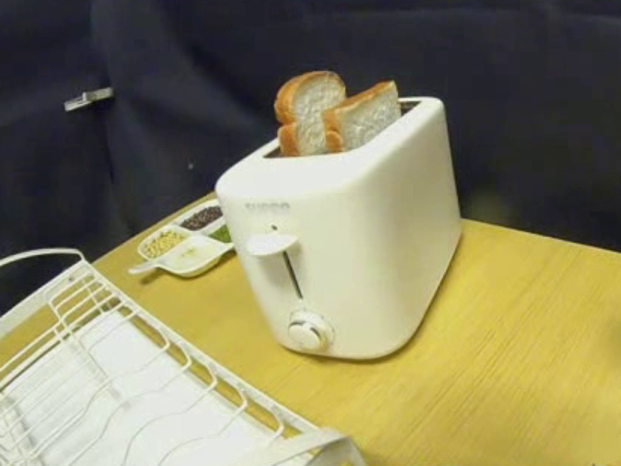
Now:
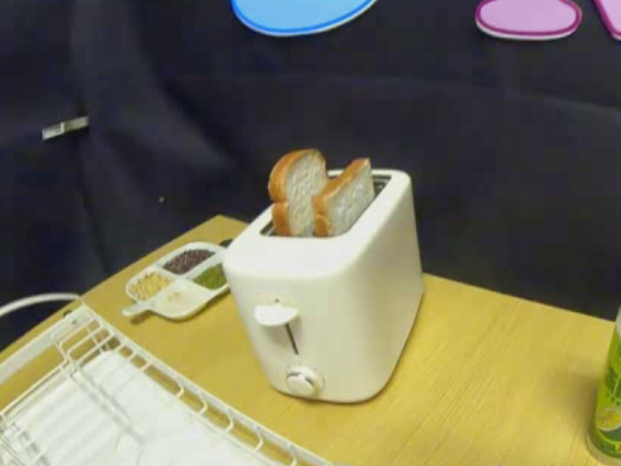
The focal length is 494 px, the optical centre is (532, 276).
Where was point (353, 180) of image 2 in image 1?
[374, 99]
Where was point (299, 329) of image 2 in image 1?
[301, 263]
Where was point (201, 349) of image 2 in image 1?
[207, 307]
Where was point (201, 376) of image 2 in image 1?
[200, 335]
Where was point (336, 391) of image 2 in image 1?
[350, 344]
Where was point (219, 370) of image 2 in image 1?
[224, 329]
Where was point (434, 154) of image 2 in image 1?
[473, 88]
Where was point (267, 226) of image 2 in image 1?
[273, 151]
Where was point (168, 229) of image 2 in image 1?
[194, 193]
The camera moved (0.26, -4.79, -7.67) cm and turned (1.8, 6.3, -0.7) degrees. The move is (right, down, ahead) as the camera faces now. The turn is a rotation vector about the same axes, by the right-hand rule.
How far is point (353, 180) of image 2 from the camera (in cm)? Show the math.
Same point in image 1: (374, 99)
Lens distortion: too large to triangulate
Estimated depth ≈ 40.4 cm
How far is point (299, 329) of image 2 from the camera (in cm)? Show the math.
Same point in image 1: (301, 263)
Lens distortion: too large to triangulate
Estimated depth ≈ 33.9 cm
